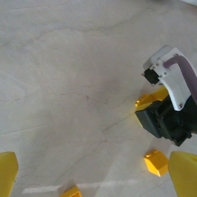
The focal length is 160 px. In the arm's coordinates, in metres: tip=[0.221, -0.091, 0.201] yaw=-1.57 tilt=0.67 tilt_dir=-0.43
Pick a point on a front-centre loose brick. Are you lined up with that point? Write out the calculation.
Front-centre loose brick: pixel (155, 162)
Going straight down, the gripper lands at: (57, 136)
Gap right in the image ≈ 0.172 m
Gap up in the image ≈ -0.050 m
Image right, in the arm's axes = (cos(yaw), sin(yaw)) = (cos(-1.57), sin(-1.57)) = (0.001, -1.000)
Image up, in the arm's axes = (-sin(yaw), cos(yaw)) = (1.000, 0.001)
Move = gap right × image right + gap up × image up = 0.172 × (0.001, -1.000) + (-0.050) × (1.000, 0.001) = (-0.050, -0.172) m
New position = tip + move = (0.221, -0.091) + (-0.050, -0.172) = (0.171, -0.263) m
Distance to move = √((-0.050)² + (-0.172)²) = 0.179 m
Lined up (within 0.02 m)? 0.179 ≥ 0.02, so no
